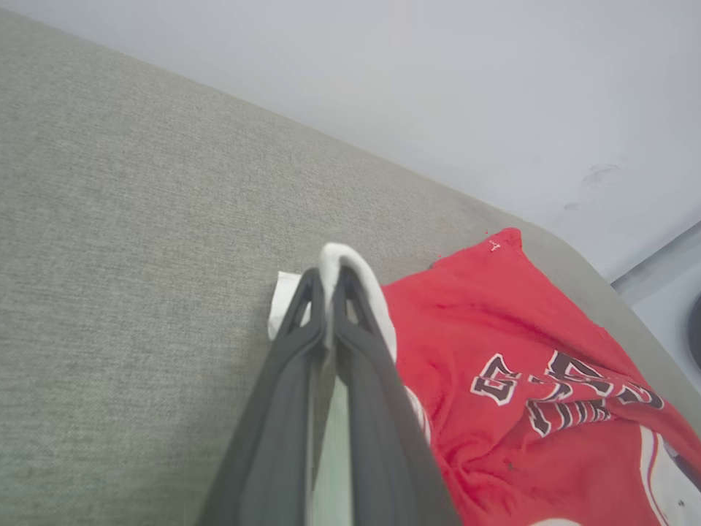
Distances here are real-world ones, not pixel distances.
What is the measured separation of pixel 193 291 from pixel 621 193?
1.021m

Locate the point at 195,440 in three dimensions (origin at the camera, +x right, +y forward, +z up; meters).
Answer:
(-0.058, 0.133, -0.066)

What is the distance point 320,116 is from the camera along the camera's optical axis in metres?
0.563

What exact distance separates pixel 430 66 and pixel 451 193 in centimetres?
23.7

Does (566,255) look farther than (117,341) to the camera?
Yes

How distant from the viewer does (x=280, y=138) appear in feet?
1.065

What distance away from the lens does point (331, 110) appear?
560 millimetres

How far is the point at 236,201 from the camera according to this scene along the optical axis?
22.8 centimetres

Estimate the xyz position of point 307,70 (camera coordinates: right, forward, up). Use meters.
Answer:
(-0.064, 0.510, 0.281)

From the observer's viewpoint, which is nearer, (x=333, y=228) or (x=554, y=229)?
(x=333, y=228)

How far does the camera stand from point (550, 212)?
0.853m

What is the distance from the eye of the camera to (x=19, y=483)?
0.332 feet

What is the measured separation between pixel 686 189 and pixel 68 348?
4.155ft

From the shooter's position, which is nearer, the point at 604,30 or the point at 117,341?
the point at 117,341

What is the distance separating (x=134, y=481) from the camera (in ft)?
0.383

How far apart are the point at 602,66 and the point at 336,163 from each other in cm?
58.3

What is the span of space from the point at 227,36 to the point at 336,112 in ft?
0.616

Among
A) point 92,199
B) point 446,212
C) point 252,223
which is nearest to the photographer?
point 92,199

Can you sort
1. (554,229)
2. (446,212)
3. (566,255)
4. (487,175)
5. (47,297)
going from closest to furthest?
1. (47,297)
2. (446,212)
3. (566,255)
4. (487,175)
5. (554,229)

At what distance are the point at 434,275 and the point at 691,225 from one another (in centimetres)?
120.6

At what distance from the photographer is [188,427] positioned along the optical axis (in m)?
0.135

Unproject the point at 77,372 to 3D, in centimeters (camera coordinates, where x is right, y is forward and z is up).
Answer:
(-9.8, 12.6, -4.0)

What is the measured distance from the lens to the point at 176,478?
0.123m
